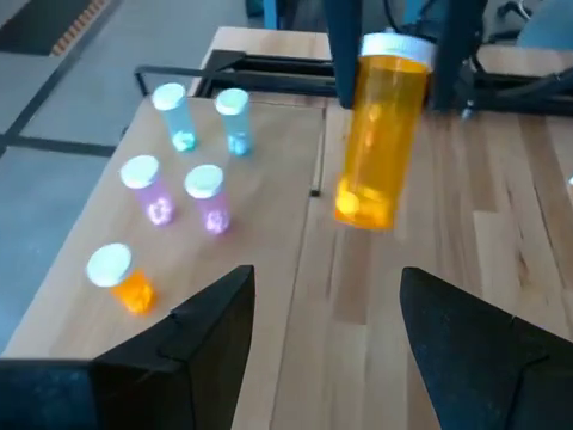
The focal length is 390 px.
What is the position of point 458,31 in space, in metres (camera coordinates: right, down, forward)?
(0.059, -0.063, 0.131)

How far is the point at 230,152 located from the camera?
37.4 cm

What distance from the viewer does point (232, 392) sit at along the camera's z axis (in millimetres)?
81

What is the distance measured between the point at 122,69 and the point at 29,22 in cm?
81.9

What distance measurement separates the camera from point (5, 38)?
225.4 centimetres

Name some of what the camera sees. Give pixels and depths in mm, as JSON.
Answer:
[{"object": "orange bottle", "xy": [379, 131], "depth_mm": 128}]

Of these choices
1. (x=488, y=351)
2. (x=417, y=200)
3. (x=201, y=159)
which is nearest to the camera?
(x=488, y=351)

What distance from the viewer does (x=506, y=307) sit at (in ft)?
1.395

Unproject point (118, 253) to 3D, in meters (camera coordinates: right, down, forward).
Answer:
(-0.106, 0.025, 0.248)

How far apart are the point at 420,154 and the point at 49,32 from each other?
2.531m

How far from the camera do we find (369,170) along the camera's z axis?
0.132m

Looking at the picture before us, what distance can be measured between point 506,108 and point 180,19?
7.290 feet

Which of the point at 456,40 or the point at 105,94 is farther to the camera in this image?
the point at 105,94

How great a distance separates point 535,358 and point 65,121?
7.054 ft

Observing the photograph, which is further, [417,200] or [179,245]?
[417,200]

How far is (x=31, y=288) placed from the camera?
1.372 m

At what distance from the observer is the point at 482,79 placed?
60.9 cm

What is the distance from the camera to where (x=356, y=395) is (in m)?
0.383
